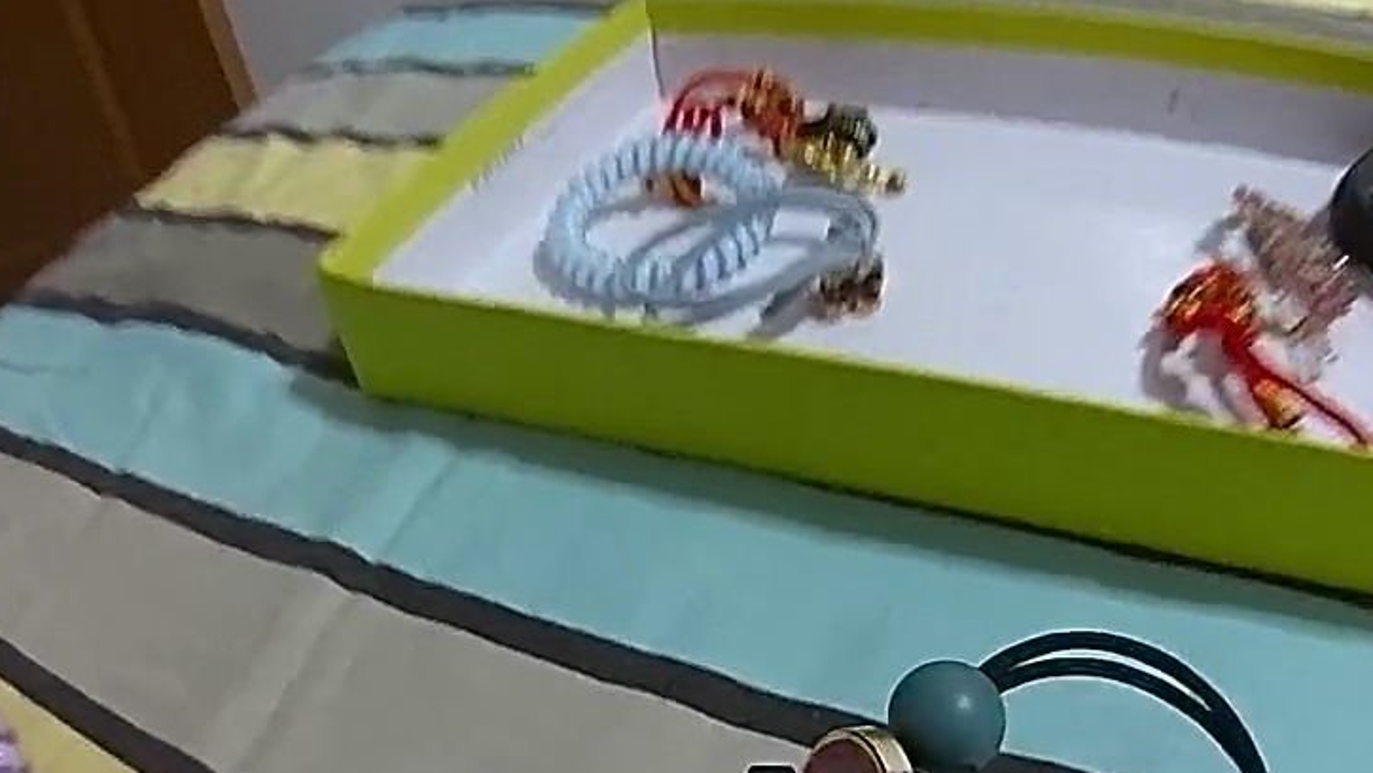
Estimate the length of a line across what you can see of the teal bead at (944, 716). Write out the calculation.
Real span ≈ 1.3 cm
Endpoints: (887, 716), (1004, 716)
Apparent span = 1004 - 887 = 117 px
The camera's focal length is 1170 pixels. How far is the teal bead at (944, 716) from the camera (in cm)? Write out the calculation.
Depth = focal length × real span / apparent span = 1170 × 1.3 / 117 = 13.0 cm
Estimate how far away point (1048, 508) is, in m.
0.193
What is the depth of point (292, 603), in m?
0.206
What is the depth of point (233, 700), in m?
0.191
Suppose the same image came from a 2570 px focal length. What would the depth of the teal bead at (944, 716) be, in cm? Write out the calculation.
Depth = focal length × real span / apparent span = 2570 × 1.3 / 117 = 28.6 cm
